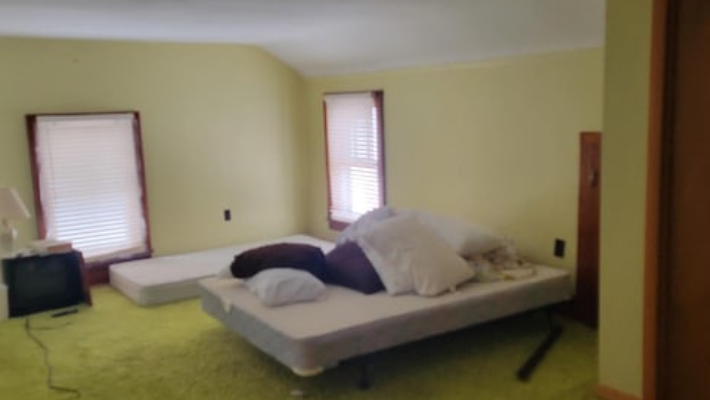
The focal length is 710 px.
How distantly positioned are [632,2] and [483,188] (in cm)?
216

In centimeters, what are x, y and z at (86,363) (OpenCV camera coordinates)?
(-147, 90, 394)

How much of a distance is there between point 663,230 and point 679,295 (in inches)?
11.1

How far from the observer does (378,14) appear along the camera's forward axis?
14.3 feet

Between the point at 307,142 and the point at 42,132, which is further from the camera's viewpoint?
the point at 307,142

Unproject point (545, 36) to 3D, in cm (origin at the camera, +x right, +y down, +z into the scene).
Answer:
(111, -95, 411)

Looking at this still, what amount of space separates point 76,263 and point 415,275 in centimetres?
259

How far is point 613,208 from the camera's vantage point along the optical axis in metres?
3.08

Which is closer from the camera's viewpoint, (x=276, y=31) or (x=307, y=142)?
(x=276, y=31)

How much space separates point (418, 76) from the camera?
533 centimetres

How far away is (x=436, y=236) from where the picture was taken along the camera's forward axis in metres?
4.12

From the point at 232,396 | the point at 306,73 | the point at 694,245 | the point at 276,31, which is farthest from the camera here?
the point at 306,73

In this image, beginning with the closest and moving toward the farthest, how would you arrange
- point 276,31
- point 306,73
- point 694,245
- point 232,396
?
point 694,245 < point 232,396 < point 276,31 < point 306,73

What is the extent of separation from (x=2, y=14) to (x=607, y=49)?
3.22 m

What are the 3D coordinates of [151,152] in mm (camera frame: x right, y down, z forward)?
(-1668, -387, 5882)

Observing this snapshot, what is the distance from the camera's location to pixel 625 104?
298 centimetres

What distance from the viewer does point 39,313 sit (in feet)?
16.1

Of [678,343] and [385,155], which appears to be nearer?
[678,343]

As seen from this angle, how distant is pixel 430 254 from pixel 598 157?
112cm

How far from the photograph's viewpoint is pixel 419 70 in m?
5.30

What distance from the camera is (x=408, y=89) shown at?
5.44m

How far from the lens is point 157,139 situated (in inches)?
233

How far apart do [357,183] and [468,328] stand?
7.37 feet
